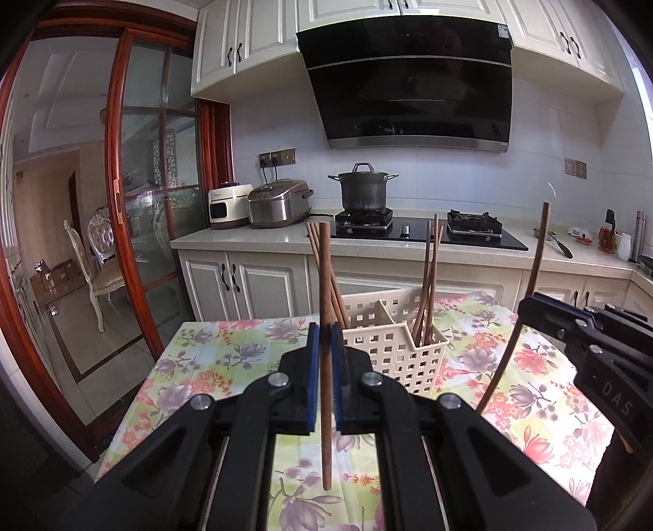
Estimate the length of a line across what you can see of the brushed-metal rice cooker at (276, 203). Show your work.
Actual span ≈ 30.7 cm
Edge pixels: (247, 208), (309, 198)
Span in the image = √((309 − 247)² + (208 − 198)²) = 63 px
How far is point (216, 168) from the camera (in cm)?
148.3
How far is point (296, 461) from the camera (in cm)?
23.5
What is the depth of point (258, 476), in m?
0.04
